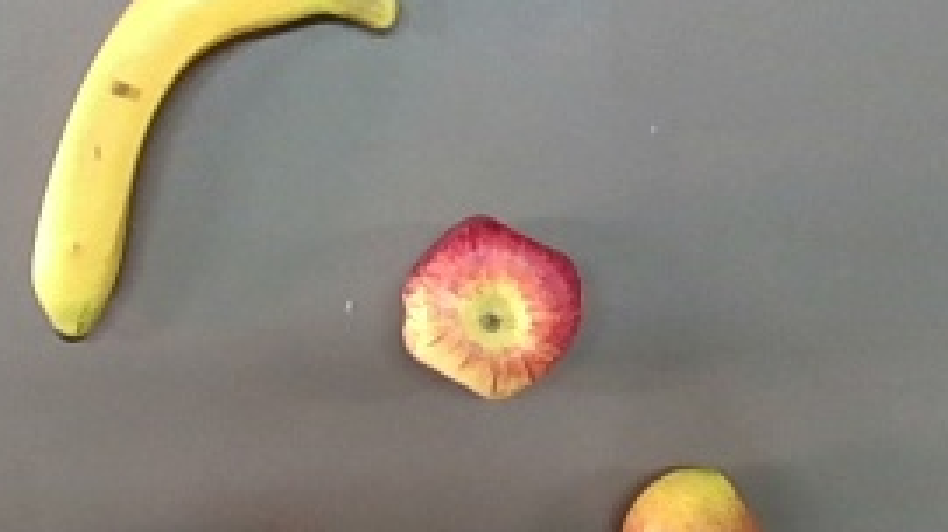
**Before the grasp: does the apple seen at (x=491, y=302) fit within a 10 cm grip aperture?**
yep

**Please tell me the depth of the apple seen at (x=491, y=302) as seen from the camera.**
50.2 cm from the camera.

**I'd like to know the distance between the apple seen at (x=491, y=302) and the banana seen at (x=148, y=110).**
Around 15.2 cm.

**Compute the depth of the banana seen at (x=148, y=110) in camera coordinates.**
Its depth is about 52.7 cm.

